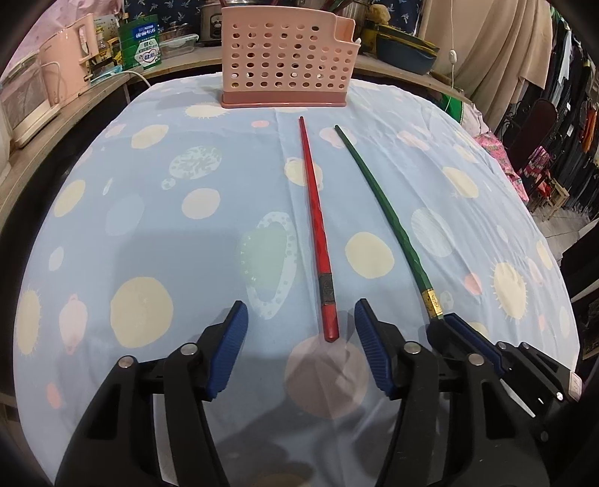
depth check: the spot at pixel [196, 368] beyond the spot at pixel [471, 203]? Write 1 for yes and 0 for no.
0
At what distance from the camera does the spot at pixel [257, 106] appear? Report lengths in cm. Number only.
26.6
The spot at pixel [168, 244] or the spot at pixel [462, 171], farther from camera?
spot at pixel [462, 171]
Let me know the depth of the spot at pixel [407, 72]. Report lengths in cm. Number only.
55.2
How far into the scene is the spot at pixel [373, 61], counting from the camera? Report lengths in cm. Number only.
54.8
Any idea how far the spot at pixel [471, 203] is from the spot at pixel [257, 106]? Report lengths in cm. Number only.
29.2
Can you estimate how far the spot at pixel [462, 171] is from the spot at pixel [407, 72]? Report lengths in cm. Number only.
58.8
